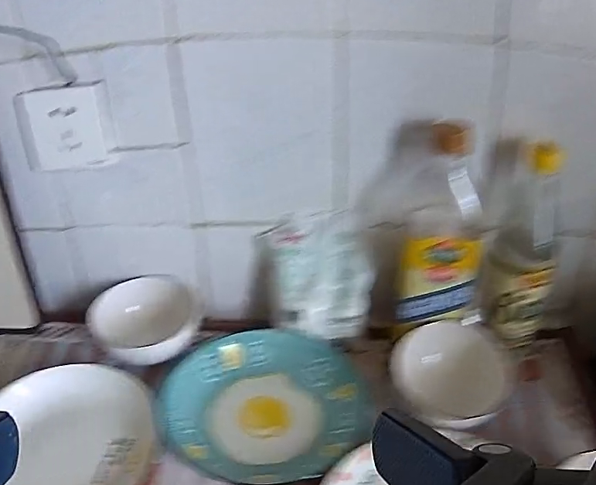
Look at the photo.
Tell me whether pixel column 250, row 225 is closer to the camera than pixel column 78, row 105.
no
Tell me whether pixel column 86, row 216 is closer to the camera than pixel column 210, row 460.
no
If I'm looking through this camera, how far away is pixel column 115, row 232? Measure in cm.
62.2cm
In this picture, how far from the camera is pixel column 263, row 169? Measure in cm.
57.5cm
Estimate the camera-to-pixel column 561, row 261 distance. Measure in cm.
62.6cm
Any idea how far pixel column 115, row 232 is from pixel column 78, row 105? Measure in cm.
15.7cm
